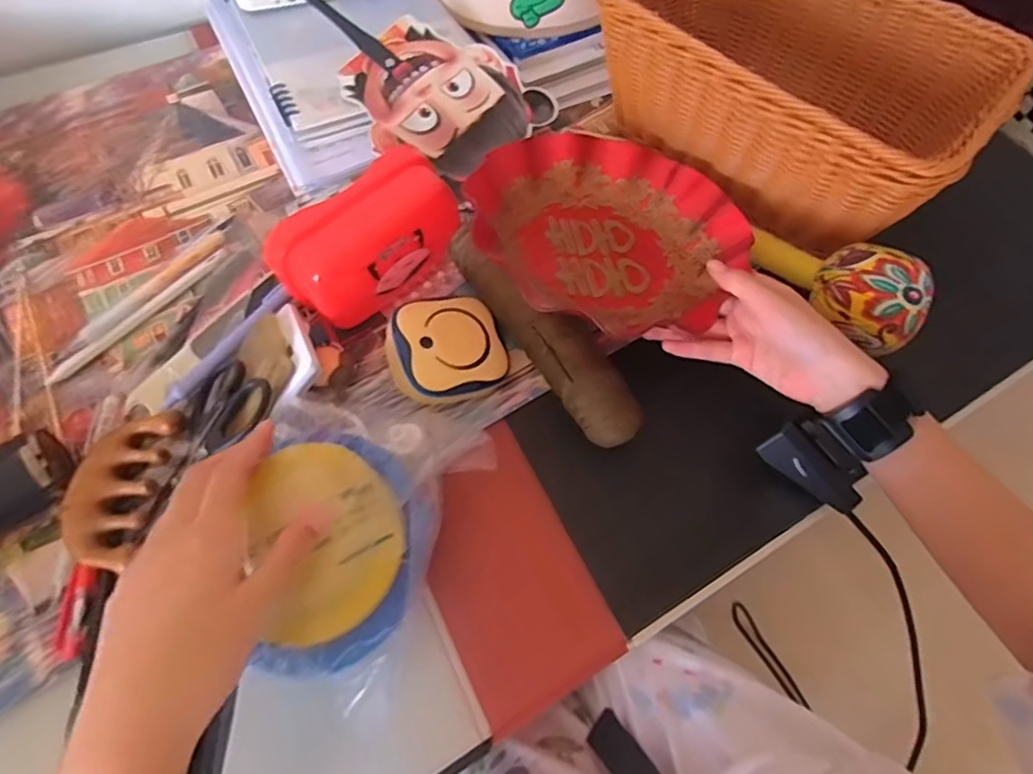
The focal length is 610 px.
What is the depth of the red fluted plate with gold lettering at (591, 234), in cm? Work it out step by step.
Opposite edges: (473, 173), (747, 268)
Physical size ≈ 21.9 cm
Size in the image = sqrt((747 - 473)^2 + (268 - 173)^2) = 290 px
Depth = focal length * physical size / size in the image = 610 * 21.9 / 290 = 46.1 cm
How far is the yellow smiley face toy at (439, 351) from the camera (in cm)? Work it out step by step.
Opposite edges: (385, 350), (508, 350)
Physical size ≈ 8.6 cm
Size in the image = 508 - 385 = 123 px
Depth = focal length * physical size / size in the image = 610 * 8.6 / 123 = 42.7 cm
